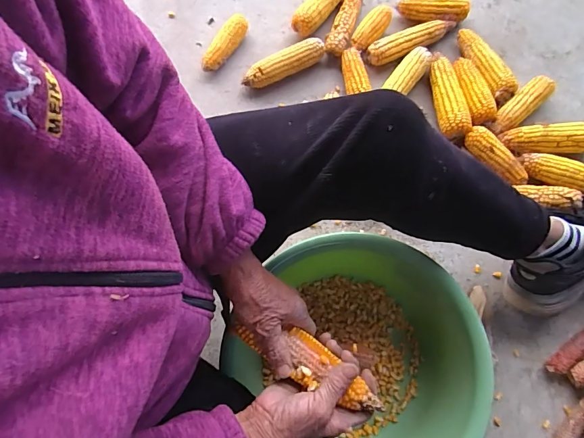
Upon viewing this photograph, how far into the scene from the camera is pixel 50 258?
0.615 ft

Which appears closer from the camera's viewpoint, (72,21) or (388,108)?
(72,21)

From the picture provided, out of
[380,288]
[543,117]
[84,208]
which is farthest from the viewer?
[543,117]

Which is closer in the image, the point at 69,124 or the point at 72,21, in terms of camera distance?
the point at 69,124

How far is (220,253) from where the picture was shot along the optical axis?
0.368 metres

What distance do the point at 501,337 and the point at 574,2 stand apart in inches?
28.54

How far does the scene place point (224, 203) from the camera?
1.157 ft

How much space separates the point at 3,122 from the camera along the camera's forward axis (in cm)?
15.0

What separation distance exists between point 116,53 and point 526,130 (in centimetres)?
68.9

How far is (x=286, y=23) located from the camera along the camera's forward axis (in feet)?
2.632

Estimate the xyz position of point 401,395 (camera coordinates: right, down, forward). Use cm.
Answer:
(17.1, 27.4, 60.2)

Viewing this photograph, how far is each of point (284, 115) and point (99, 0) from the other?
0.606 ft

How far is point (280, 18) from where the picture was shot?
2.666ft

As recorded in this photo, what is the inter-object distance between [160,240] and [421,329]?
1.676 feet

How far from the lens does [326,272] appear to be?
637 millimetres

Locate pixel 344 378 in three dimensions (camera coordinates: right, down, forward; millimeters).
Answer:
(54, 165, 399)

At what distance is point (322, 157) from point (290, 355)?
21.7 cm

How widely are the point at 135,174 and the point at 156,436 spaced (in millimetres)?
247

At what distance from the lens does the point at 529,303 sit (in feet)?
1.949

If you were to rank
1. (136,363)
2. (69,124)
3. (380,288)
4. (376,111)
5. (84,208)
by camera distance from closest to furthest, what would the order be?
1. (69,124)
2. (84,208)
3. (136,363)
4. (376,111)
5. (380,288)

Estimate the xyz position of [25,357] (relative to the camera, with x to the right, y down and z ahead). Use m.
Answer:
(-0.119, 0.062, 0.172)

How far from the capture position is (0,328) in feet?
0.561

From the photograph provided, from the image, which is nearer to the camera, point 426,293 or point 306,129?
point 306,129
